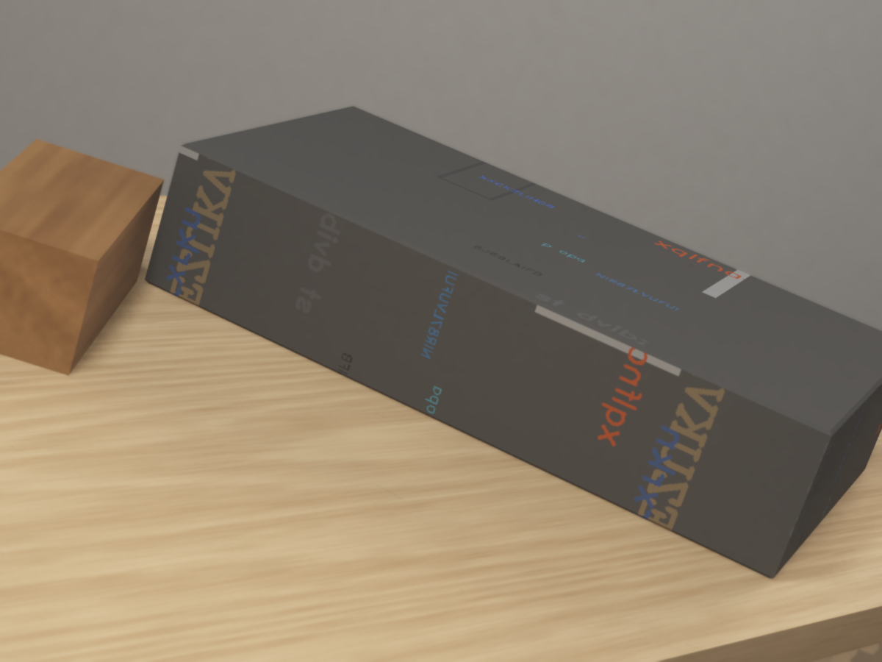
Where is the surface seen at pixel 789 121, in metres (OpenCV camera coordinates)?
(0.775, -0.465, 4.459)

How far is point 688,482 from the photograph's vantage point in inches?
16.88

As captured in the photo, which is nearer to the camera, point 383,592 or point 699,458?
point 383,592

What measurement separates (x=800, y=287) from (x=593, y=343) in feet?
14.194

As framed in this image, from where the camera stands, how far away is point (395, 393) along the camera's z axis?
1.488 feet

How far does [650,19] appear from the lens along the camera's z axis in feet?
13.785

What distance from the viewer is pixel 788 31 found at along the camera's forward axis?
14.280ft

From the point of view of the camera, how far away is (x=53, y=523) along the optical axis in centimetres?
35.5

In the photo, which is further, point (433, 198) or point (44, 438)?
point (433, 198)

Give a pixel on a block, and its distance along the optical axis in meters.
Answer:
[67,250], 0.406 meters

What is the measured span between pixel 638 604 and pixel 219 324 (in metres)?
0.127

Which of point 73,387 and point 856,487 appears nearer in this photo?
point 73,387

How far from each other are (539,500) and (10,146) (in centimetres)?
346.9

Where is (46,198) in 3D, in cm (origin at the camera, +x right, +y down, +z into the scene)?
(-8.4, -2.8, 43.0)

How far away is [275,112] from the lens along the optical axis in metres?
3.958

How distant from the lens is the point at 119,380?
42.0cm

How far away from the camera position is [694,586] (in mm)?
411

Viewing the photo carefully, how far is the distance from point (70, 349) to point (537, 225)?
129 mm
